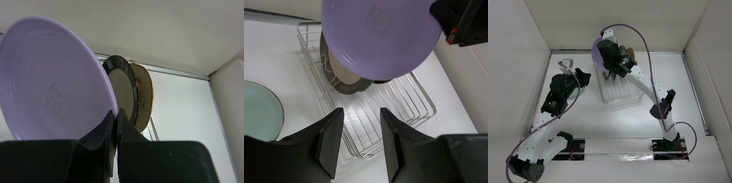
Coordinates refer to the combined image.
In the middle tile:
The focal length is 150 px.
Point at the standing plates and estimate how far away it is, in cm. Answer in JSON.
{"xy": [345, 82], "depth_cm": 42.3}
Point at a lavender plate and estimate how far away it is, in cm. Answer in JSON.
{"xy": [381, 34], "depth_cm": 25.5}
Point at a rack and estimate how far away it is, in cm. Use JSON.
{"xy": [404, 106], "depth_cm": 56.8}
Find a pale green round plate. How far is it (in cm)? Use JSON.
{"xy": [259, 110], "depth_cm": 35.9}
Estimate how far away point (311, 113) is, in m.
0.412
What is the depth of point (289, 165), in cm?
5.4
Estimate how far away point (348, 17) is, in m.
0.250
